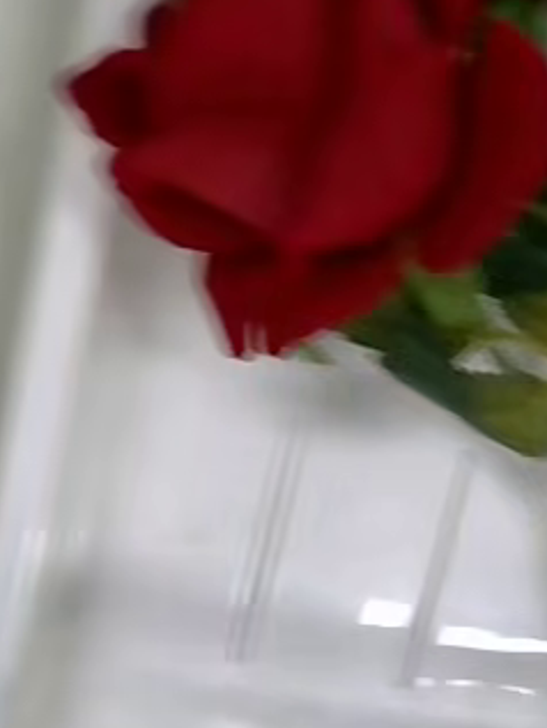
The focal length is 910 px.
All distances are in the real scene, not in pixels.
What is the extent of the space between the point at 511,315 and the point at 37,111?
0.432 ft

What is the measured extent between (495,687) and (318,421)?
9.8 cm

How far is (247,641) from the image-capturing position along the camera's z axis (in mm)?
269

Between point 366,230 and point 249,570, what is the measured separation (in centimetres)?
13.2

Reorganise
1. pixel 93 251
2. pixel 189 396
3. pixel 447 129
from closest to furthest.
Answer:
pixel 447 129 < pixel 93 251 < pixel 189 396

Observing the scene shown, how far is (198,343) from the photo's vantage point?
24.6 centimetres

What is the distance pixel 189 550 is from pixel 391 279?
12.1cm

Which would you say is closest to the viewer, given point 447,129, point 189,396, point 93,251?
point 447,129

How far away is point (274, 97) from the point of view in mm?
160

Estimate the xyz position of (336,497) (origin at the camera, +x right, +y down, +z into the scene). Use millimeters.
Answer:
(18, 36, 259)

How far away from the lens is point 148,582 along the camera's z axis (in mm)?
262

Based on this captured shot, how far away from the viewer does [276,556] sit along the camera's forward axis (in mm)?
263

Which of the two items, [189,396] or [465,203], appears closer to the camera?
[465,203]

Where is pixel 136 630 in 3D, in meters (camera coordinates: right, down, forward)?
(-0.038, 0.073, 0.266)

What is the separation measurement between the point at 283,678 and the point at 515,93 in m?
0.185

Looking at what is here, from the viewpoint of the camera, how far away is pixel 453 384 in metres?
0.206

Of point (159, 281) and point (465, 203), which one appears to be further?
point (159, 281)

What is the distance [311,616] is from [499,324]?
0.111 metres

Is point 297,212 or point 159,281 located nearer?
point 297,212

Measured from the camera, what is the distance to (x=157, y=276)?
0.240 m

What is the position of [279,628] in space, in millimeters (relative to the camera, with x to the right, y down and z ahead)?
(2, 74, 268)

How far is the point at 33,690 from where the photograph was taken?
0.838 ft

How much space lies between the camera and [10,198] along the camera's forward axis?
0.239 m
